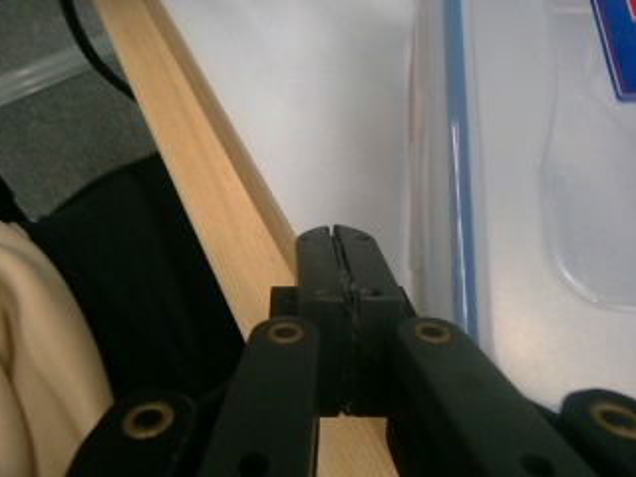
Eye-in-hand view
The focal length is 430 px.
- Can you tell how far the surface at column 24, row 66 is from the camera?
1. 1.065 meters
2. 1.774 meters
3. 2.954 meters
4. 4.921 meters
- 1
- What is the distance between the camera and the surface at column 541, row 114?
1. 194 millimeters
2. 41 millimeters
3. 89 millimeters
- 1
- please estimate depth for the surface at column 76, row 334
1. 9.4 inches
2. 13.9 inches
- 1
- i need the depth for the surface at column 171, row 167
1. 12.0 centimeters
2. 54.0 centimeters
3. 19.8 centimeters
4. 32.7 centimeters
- 3
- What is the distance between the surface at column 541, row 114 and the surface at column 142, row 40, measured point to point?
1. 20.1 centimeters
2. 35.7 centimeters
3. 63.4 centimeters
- 1
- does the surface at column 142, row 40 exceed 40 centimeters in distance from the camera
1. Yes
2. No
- 2
